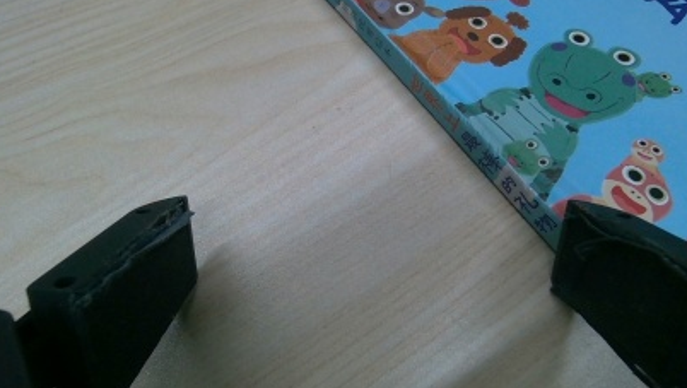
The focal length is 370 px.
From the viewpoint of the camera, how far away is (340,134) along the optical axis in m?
0.116

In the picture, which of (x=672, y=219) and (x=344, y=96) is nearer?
(x=672, y=219)

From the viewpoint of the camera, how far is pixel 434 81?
0.116 meters

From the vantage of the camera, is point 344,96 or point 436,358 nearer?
point 436,358

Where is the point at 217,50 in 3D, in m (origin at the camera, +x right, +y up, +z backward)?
(-0.045, 0.051, -0.132)

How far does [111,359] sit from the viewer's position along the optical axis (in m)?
0.060

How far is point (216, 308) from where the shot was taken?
0.093 meters

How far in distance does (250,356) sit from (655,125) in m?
0.122

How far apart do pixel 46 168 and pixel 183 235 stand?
6.7 cm

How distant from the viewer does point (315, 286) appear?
9.5 cm

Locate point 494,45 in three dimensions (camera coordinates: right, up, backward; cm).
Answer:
(5.0, 4.9, -12.3)

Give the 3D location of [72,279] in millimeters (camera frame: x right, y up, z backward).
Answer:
(-41, -13, -55)

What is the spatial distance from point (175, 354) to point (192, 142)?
6.1cm

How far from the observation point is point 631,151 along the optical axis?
9.7cm

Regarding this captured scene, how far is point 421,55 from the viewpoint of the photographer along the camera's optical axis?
121 millimetres

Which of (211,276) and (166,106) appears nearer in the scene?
(211,276)

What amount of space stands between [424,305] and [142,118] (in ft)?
0.339

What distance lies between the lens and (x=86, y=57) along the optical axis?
0.131 m

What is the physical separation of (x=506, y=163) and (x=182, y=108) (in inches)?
4.00

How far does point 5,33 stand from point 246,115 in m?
0.103

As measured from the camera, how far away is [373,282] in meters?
0.096
